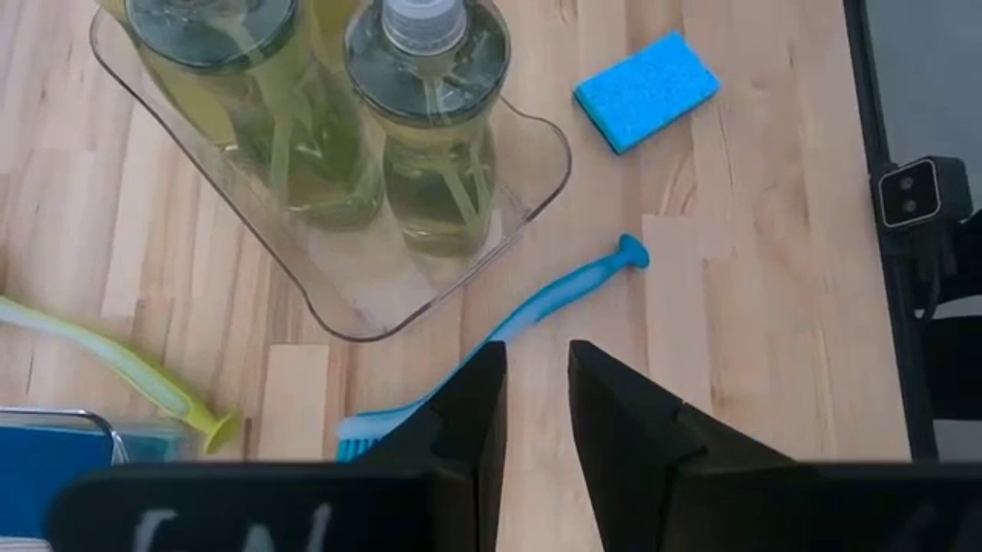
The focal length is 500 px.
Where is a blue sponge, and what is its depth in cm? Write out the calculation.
Pixel: (660, 83)
Opposite edges: (627, 59), (668, 122)
Apparent size = sqrt((668 - 627)**2 + (122 - 59)**2) = 75 px
True size ~ 6.2 cm
Distance from the camera = focal length * true size / apparent size = 500 * 6.2 / 75 = 41.3 cm
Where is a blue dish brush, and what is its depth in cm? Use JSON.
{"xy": [359, 431], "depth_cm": 31.6}
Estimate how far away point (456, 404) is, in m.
0.074
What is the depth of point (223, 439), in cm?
32.9
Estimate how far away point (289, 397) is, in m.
0.343
